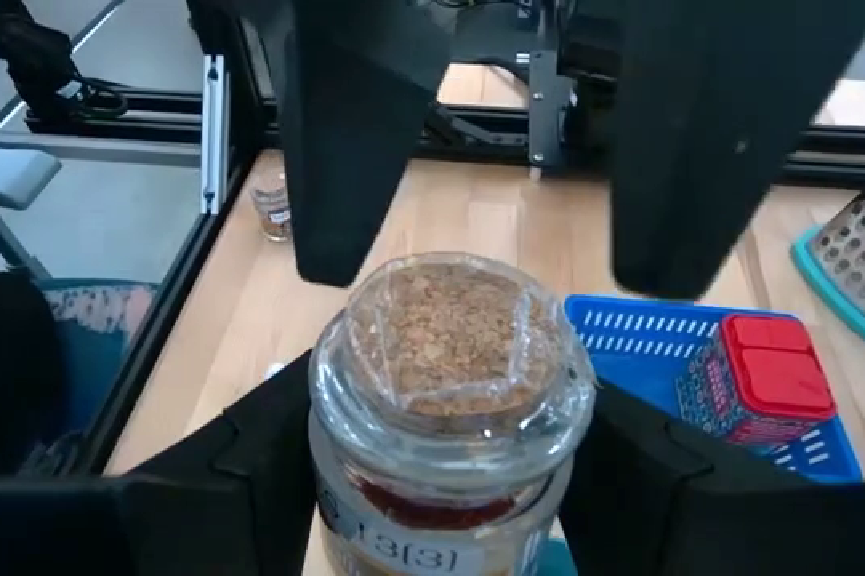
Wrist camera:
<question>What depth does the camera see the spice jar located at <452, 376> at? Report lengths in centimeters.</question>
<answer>Its depth is about 6.4 centimeters.</answer>
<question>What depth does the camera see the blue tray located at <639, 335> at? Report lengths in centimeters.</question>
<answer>Its depth is about 37.7 centimeters.</answer>
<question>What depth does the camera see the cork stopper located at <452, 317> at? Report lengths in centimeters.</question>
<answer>Its depth is about 7.3 centimeters.</answer>
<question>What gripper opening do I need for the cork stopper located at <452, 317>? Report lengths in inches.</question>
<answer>It's about 1.1 inches across.</answer>
